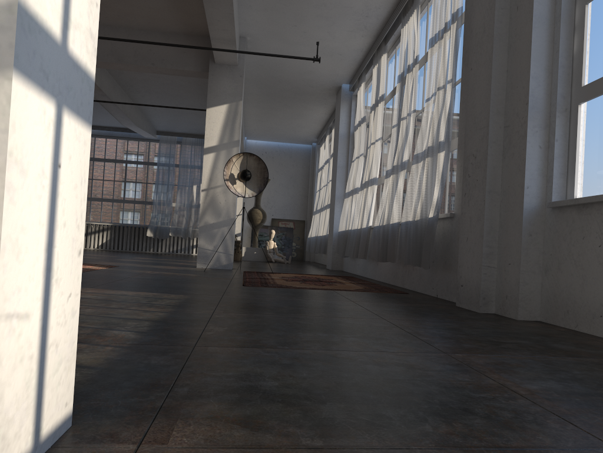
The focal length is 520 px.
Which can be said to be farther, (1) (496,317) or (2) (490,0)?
(2) (490,0)

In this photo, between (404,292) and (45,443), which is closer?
(45,443)

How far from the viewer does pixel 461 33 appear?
5546 millimetres

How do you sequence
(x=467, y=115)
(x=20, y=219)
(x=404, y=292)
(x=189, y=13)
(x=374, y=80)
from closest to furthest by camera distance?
(x=20, y=219), (x=467, y=115), (x=404, y=292), (x=189, y=13), (x=374, y=80)

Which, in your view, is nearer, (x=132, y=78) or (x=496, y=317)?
(x=496, y=317)

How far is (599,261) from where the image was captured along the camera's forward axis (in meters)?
3.21

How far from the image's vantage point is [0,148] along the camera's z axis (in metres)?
0.81

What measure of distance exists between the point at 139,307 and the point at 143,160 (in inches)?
592

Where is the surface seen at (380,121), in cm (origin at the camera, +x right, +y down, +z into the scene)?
(90, -185, 834)

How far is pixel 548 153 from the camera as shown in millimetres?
3849

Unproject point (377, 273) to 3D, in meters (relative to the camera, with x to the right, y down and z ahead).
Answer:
(0.83, 0.56, 8.05)

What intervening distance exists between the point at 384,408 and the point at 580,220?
255cm

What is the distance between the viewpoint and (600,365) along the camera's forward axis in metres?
2.26

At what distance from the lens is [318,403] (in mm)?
1472

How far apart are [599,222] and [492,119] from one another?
133 centimetres

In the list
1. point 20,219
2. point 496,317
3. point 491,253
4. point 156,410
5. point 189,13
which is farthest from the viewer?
point 189,13

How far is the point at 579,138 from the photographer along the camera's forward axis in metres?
3.70

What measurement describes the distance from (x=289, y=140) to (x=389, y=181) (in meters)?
10.6

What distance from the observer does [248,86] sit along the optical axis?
11668 millimetres

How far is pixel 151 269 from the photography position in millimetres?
7442

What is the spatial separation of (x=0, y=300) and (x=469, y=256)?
4.00 meters

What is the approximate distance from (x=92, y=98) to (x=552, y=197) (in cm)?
337

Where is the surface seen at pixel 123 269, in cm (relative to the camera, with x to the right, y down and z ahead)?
(-271, 43, 708)
